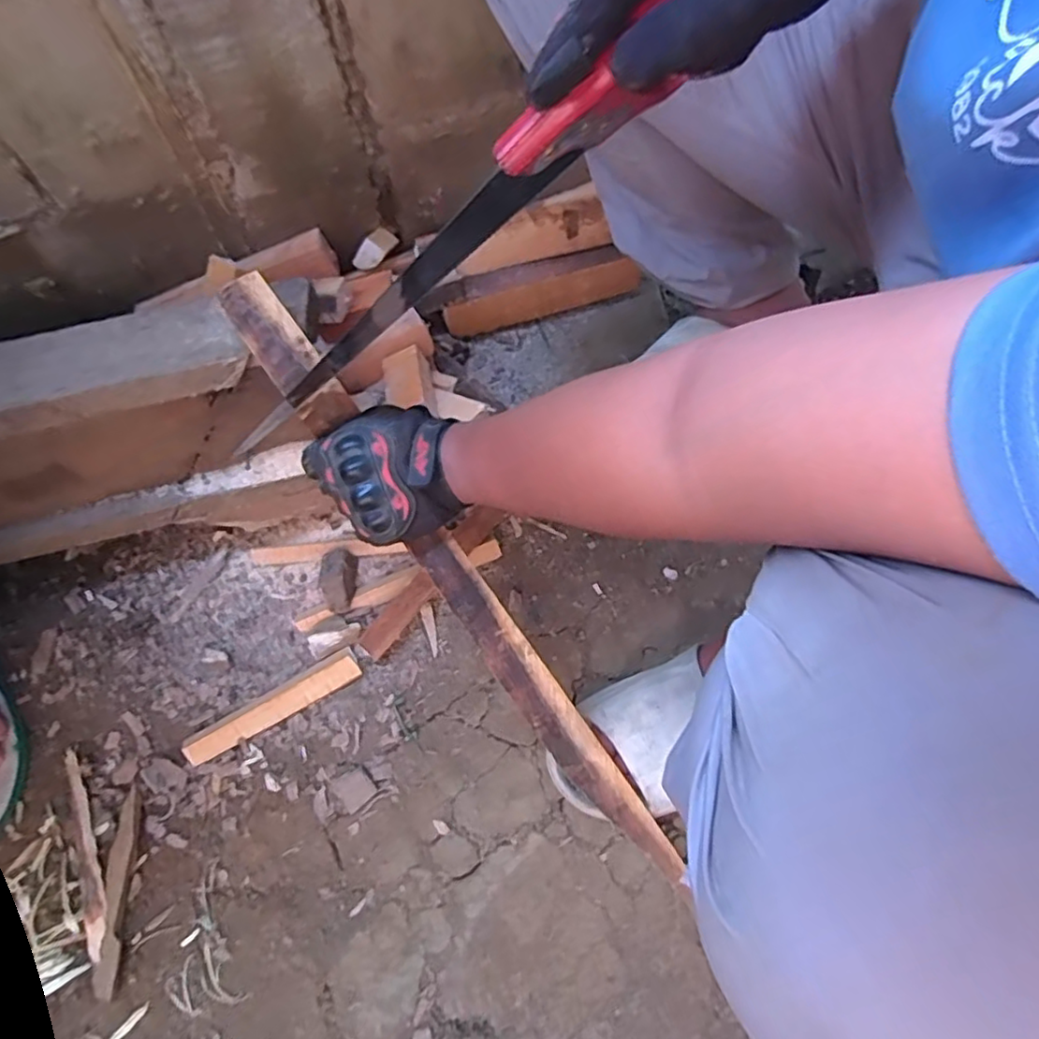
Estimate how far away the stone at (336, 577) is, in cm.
65.9
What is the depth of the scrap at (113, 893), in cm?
56.2
